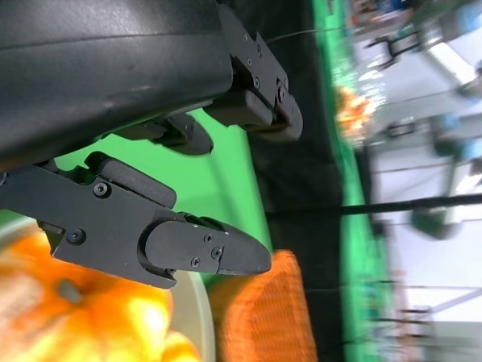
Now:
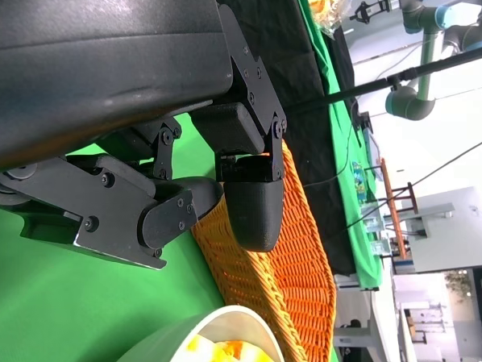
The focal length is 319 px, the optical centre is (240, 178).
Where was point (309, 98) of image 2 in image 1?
[328, 206]
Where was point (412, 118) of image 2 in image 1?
[438, 237]
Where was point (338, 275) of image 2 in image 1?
out of view
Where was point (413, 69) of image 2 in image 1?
[434, 197]
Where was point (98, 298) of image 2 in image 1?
out of view
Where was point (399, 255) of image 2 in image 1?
out of view
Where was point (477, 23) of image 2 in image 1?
out of view
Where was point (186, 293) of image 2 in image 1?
out of view
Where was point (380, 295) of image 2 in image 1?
out of view
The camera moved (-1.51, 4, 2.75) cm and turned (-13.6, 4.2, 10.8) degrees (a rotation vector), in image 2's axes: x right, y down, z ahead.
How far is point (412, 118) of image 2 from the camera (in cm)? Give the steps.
Match in image 1: (438, 237)
Lens distortion: small
Without the rotation = (438, 237) rotated by (13.6, -4.2, -10.8) degrees = (407, 126)
Shift in y = 126 - 118 = 8 px, too small to triangulate
Depth ≈ 149.4 cm
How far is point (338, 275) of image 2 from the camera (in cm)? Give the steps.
Match in image 1: out of view, so can't triangulate
Depth ≈ 110.6 cm
